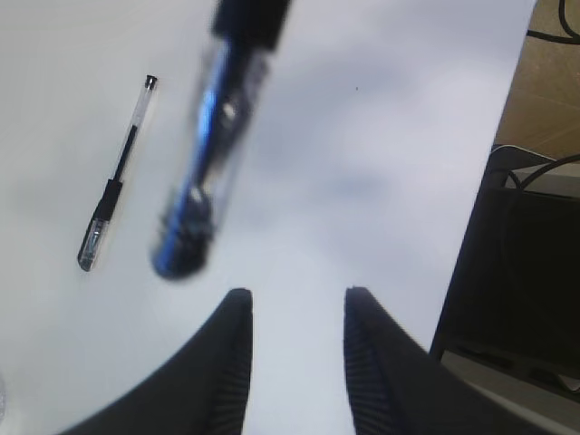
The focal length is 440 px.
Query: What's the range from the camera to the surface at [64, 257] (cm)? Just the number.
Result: 32.9
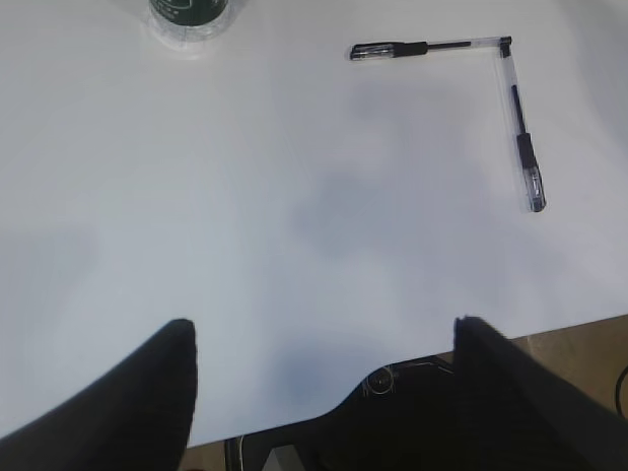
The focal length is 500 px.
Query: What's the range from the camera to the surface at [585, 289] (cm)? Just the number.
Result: 41.5
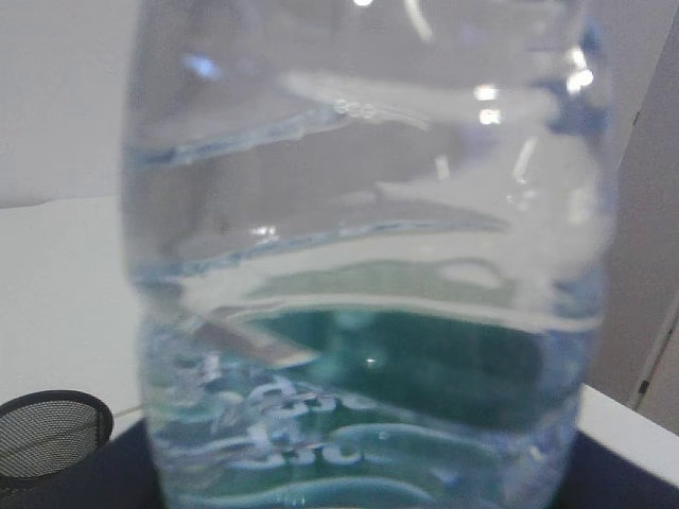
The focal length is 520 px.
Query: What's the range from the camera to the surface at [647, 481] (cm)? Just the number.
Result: 6.5
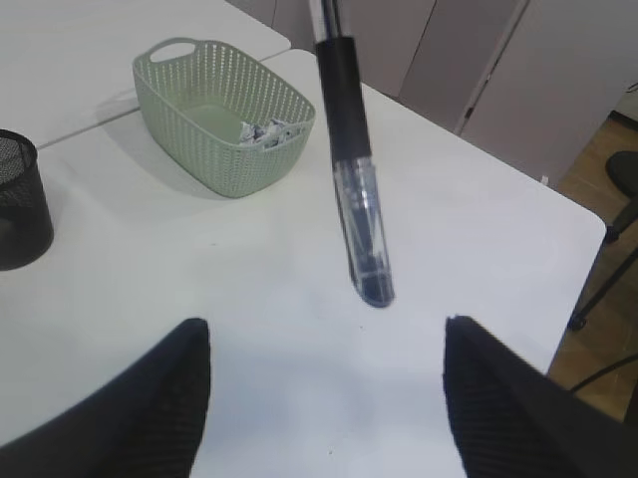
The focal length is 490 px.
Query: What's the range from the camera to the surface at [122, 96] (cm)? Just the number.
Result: 68.0
